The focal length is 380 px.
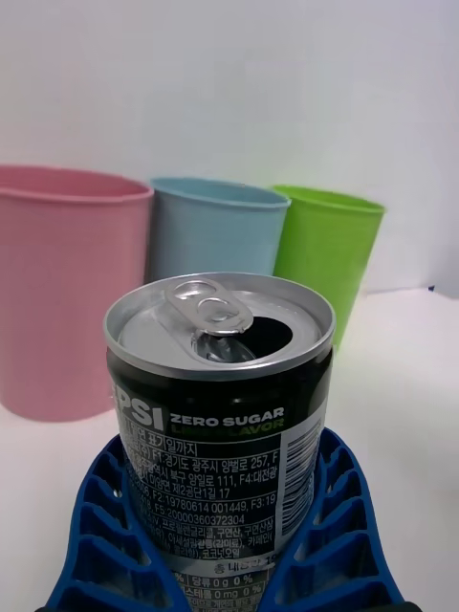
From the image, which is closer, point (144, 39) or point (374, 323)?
point (144, 39)

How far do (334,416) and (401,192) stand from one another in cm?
49.6

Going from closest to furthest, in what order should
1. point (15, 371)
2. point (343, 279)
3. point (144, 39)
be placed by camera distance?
1. point (15, 371)
2. point (144, 39)
3. point (343, 279)

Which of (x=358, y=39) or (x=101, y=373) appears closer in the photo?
(x=101, y=373)

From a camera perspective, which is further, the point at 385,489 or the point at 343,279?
the point at 343,279

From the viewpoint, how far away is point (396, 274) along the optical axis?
33.27 inches

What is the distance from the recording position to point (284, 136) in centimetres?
54.3

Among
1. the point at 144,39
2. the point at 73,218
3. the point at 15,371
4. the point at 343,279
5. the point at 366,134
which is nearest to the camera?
the point at 73,218

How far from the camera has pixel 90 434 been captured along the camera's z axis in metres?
0.37

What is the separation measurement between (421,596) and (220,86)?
546 millimetres

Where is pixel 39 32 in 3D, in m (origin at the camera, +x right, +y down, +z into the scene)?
(-0.184, -0.270, 0.363)

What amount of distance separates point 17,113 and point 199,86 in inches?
8.17

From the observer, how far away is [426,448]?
1.361 ft

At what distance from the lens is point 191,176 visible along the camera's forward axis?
19.72 inches

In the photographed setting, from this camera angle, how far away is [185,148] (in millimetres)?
481

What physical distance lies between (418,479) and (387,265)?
0.54 m

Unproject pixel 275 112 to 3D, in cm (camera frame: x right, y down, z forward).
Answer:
(6.6, -27.3, 52.0)

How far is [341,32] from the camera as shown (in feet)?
1.69

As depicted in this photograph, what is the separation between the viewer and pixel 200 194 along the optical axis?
0.50 metres

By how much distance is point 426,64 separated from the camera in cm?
61.1

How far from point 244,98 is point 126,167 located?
0.18m

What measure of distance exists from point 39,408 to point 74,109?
0.32 meters

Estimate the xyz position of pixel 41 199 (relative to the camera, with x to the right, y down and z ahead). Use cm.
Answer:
(-13.9, -8.1, 27.8)
